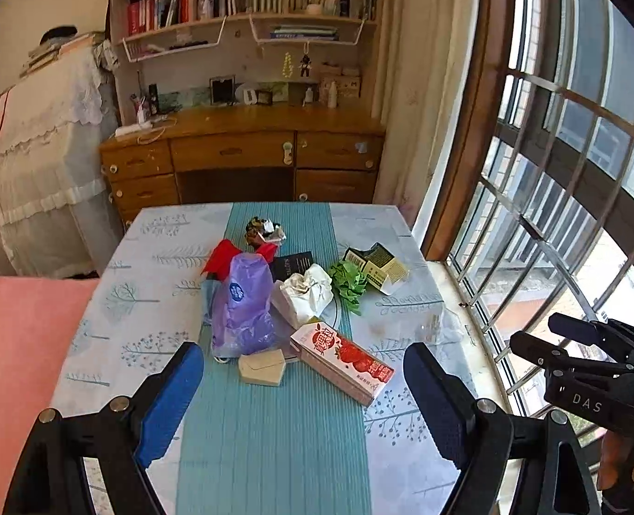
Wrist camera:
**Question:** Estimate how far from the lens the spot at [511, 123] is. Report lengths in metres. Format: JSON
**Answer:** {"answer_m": 0.653}

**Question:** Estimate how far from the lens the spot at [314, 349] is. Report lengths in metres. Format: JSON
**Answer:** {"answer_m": 0.356}

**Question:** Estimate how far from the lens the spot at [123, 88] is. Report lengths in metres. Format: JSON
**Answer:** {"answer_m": 0.938}

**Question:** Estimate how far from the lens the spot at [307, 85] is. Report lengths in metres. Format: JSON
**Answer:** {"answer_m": 1.293}

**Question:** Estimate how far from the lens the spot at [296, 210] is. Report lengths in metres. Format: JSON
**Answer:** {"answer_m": 0.659}

